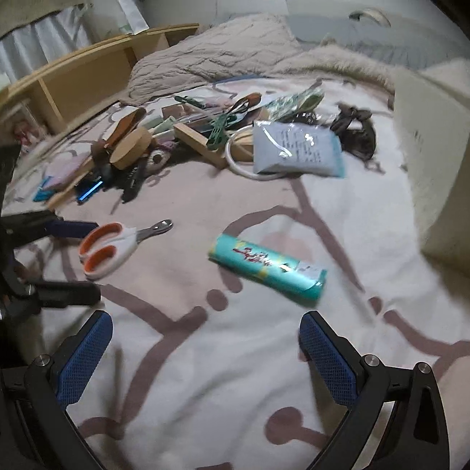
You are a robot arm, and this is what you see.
From the teal packet @ x=268, y=266, how far is the wooden shelf @ x=78, y=80 in millimetres?
Answer:
Approximately 1183 mm.
Before the grasp: does the teal packet @ x=268, y=266 fit within a 10 mm grip aperture?
Answer:
No.
which one closer to camera, the clippers @ x=111, y=250 or the teal packet @ x=268, y=266?
Answer:
The teal packet is in front.
I want to know how far the wooden shelf @ x=78, y=80 is from the camera. Use millimetres.
Answer:
I'd estimate 698 mm.
